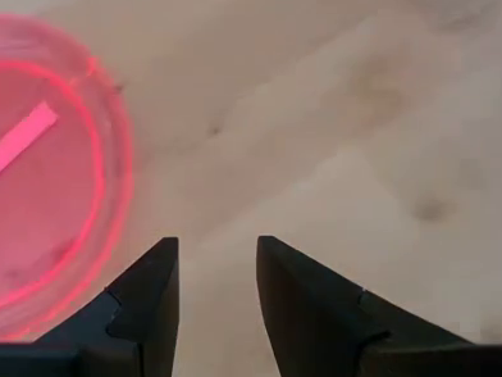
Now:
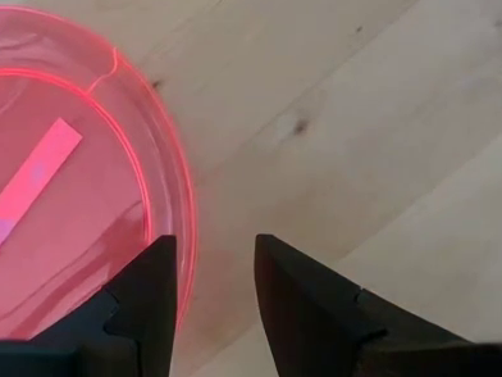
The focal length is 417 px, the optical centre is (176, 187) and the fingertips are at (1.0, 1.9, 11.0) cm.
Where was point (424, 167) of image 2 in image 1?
[289, 165]
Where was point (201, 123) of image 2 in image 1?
[147, 119]
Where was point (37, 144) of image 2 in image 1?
[23, 118]
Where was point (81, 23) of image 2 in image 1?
[71, 37]
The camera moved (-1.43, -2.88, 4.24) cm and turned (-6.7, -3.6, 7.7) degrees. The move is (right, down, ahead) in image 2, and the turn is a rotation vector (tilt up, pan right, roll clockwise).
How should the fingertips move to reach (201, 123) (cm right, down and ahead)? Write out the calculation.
Match in image 1: (147, 119)
Lens distortion: small
Corrected for the turn = (147, 119) rotated by (6.7, 3.6, -7.7) degrees = (160, 71)
Parallax in y = 71 − 123 = -52 px
Pixels from centre = 71 − 187 = -116 px
Depth = (focal length × move down − pixels from centre × move ahead) / parallax = (417 × (-2.88) − (-116) × 4.24) / (-52) = (-1200.96 − (-491.84)) / (-52) = -709.12 / (-52) = 13.6 cm
Right of the camera = (x − centre x) × depth / focal length = (201 − 176) × 13.6 / 417 = 0.8 cm
Down from the camera = (y − centre y) × depth / focal length = (123 − 187) × 13.6 / 417 = -2.1 cm
Offset = (right, down, depth) − fingertips = (0.8, -2.1, 13.6) − (1.0, 1.9, 11.0) = (-0.2, -4.0, 2.6) cm
If I closed now, would that point be between the fingertips? no
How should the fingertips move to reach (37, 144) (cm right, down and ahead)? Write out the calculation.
Match in image 1: (23, 118)
Lens distortion: small
Corrected for the turn = (23, 118) rotated by (6.7, 3.6, -7.7) degrees = (38, 89)
Parallax in y = 89 − 144 = -55 px
Pixels from centre = 89 − 187 = -98 px
Depth = (focal length × move down − pixels from centre × move ahead) / parallax = (417 × (-2.88) − (-98) × 4.24) / (-55) = (-1200.96 − (-415.52)) / (-55) = -785.44 / (-55) = 14.3 cm
Right of the camera = (x − centre x) × depth / focal length = (37 − 176) × 14.3 / 417 = -4.8 cm
Down from the camera = (y − centre y) × depth / focal length = (144 − 187) × 14.3 / 417 = -1.5 cm
Offset = (right, down, depth) − fingertips = (-4.8, -1.5, 14.3) − (1.0, 1.9, 11.0) = (-5.8, -3.4, 3.3) cm
If I closed now, would that point be between the fingertips? no
